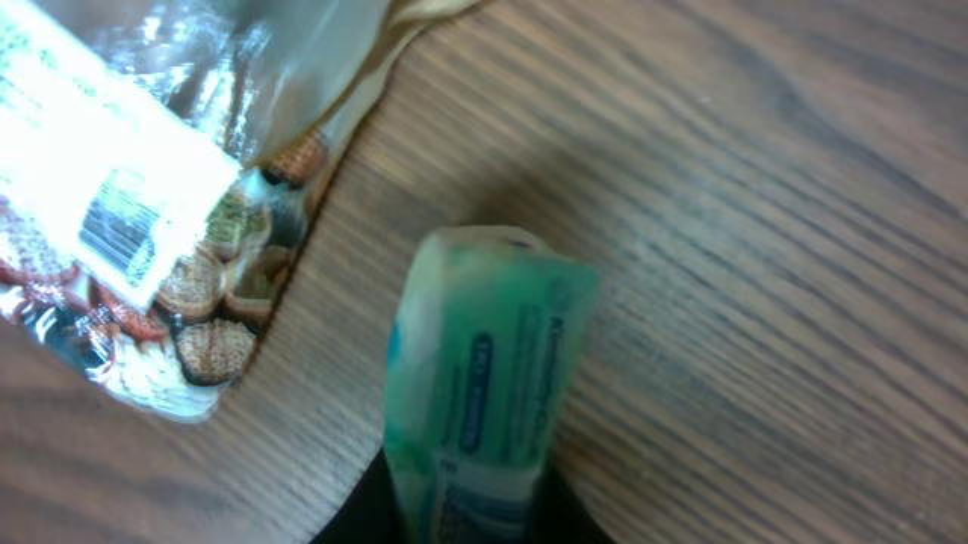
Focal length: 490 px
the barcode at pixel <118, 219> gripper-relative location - 0.069 m to the left, 0.041 m up, 0.016 m forward
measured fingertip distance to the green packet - 0.042 m
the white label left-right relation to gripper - left
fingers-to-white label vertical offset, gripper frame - 0.050 m up
